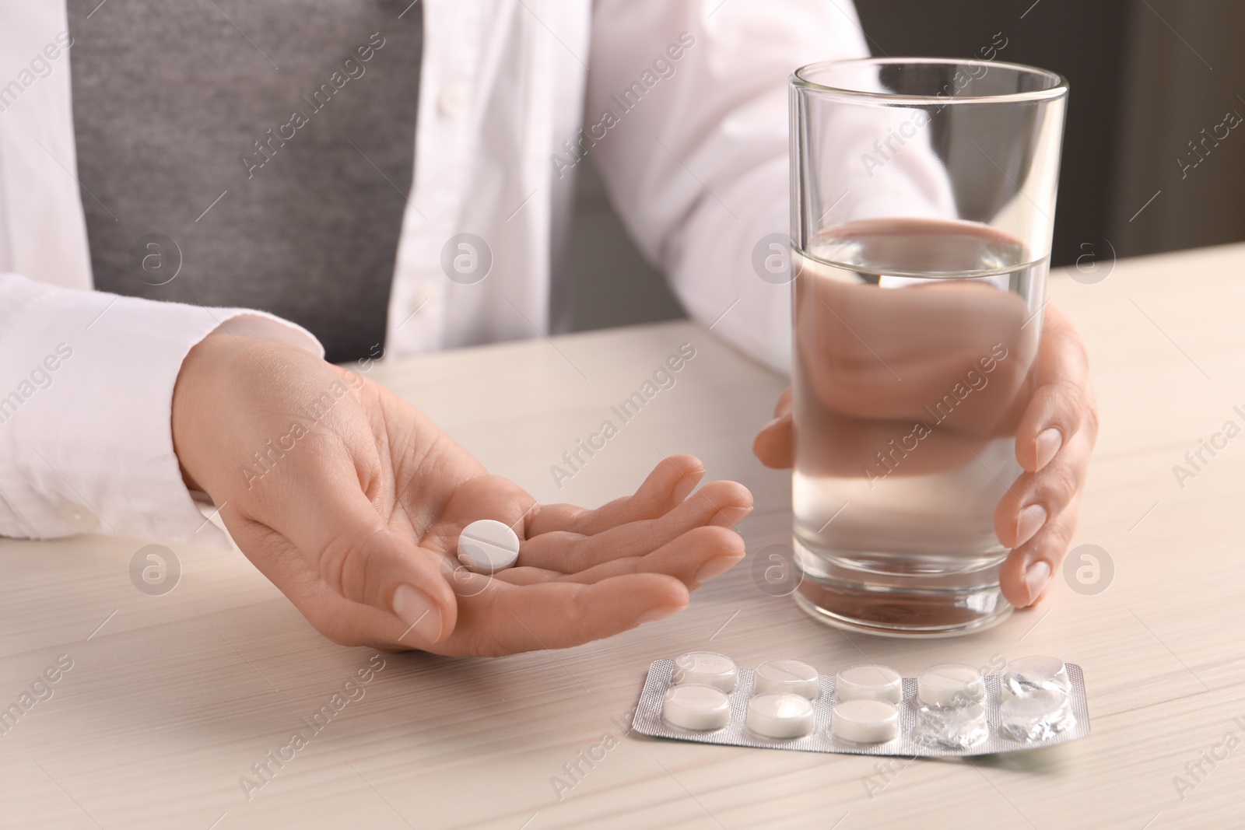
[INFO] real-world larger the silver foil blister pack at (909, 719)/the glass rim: The silver foil blister pack.
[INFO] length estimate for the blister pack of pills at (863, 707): 4 in.
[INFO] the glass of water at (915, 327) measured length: 6 in.
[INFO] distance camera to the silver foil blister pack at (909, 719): 15 in.
